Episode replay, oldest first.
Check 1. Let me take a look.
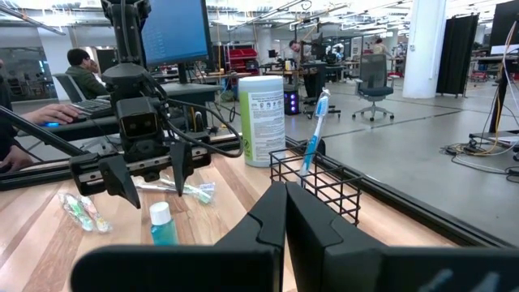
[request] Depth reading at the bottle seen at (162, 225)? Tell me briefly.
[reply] Maybe 0.29 m.
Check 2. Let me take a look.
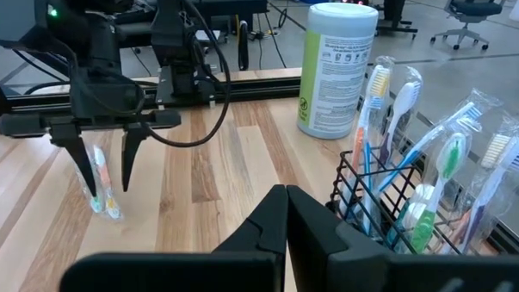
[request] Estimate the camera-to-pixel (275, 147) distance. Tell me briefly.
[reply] That's 0.50 m.
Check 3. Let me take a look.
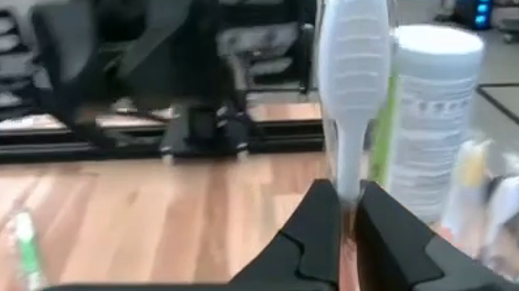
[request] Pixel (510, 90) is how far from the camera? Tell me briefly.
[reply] It's roughly 2.92 m from the lens.
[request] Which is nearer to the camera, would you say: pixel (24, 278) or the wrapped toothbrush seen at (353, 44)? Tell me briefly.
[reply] The wrapped toothbrush seen at (353, 44) is nearer.
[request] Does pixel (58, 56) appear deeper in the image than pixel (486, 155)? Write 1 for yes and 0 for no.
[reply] 0
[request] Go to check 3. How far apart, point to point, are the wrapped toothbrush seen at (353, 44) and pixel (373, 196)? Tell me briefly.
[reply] The distance is about 0.03 m.
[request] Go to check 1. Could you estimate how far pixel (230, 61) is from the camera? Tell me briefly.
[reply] I'd estimate 4.98 m.
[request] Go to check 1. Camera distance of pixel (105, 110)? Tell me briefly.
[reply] About 1.05 m from the camera.
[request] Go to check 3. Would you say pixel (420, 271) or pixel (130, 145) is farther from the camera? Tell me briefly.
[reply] I'd go with pixel (130, 145).
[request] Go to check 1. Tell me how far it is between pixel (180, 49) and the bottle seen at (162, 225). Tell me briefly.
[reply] Roughly 0.99 m.
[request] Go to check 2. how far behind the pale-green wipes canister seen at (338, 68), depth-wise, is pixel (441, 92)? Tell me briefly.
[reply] 2.21 m.
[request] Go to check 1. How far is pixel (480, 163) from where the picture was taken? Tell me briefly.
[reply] Roughly 2.52 m from the viewpoint.
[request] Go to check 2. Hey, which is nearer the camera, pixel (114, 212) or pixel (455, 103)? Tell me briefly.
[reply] Pixel (114, 212), it seems.
